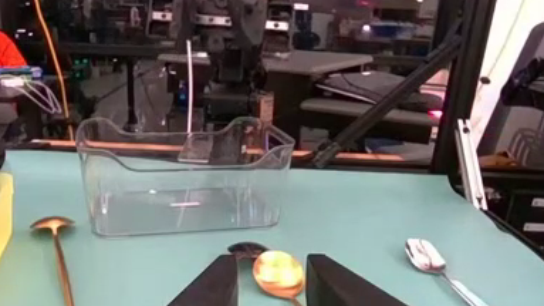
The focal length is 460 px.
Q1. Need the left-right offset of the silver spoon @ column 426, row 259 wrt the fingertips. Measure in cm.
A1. Maybe 20 centimeters right.

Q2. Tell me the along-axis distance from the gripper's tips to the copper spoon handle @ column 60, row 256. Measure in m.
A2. About 0.32 meters along the axis.

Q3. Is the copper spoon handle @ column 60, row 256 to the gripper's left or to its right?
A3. Left, that's it.

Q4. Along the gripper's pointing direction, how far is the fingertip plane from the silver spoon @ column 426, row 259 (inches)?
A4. Looks like 13 inches.

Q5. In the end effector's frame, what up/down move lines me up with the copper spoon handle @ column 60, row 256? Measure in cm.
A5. You'd move 16 centimeters down.

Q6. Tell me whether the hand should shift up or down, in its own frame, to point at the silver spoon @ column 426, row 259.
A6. You'd move down.

